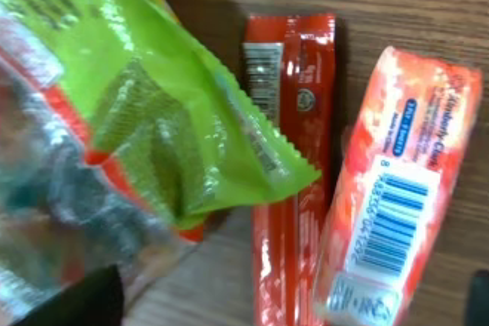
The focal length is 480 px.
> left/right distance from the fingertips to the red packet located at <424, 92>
right: 0.03 m
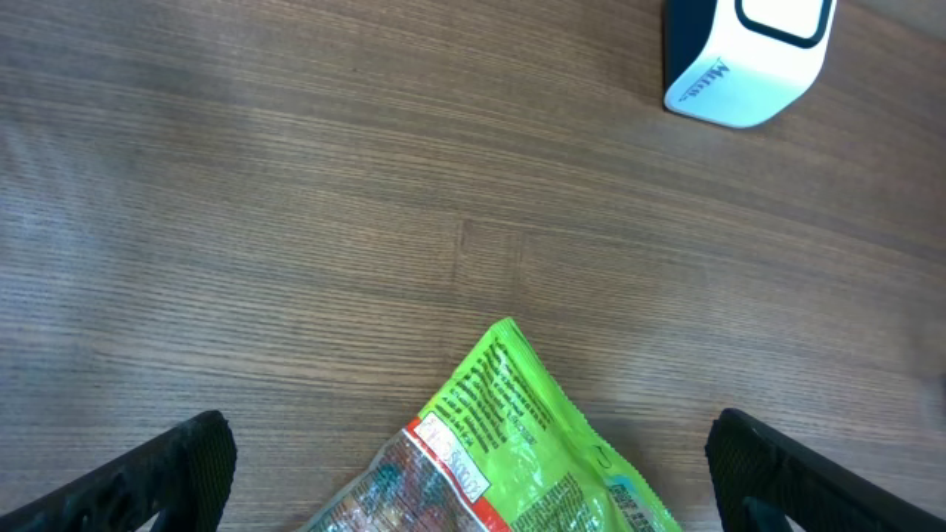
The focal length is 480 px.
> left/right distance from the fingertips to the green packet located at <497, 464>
right: 0.01 m
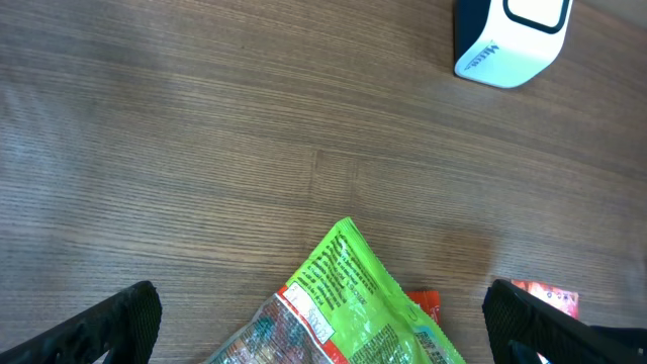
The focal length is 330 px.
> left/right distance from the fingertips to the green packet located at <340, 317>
right: 0.01 m
